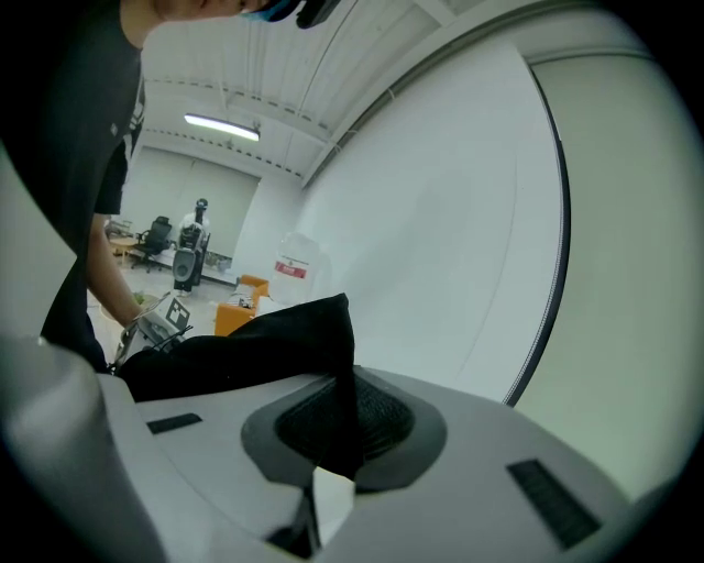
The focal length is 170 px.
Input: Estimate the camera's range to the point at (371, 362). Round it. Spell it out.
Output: forty-seven centimetres
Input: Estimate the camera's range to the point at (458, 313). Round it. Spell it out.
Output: thirty centimetres
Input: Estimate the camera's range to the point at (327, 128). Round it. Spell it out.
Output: one hundred seventy-six centimetres
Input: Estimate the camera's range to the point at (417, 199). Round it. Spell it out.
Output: forty-nine centimetres
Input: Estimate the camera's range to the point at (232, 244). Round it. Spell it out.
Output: three hundred twenty-three centimetres
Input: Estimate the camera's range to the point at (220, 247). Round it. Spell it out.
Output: three hundred thirteen centimetres
